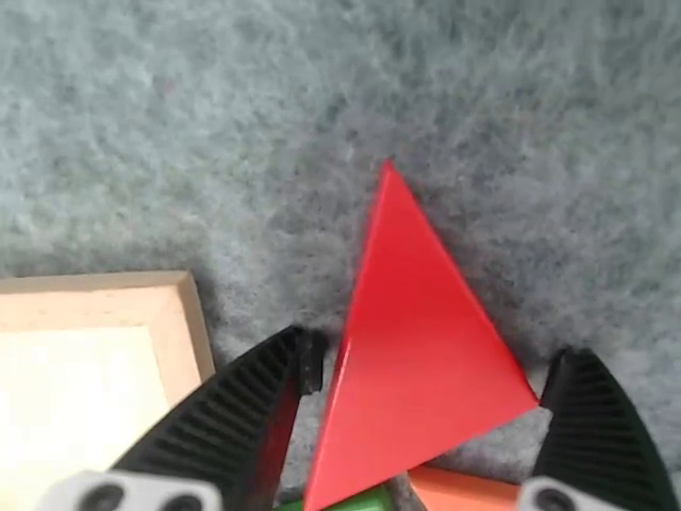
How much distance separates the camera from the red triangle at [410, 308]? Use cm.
10.3 cm.
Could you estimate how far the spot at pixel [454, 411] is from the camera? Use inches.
4.4 in.
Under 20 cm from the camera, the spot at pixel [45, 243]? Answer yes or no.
Yes.
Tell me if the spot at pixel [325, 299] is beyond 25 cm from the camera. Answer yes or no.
No.
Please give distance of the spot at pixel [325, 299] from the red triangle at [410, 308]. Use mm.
20 mm.
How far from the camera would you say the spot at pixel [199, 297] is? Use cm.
11.2 cm.
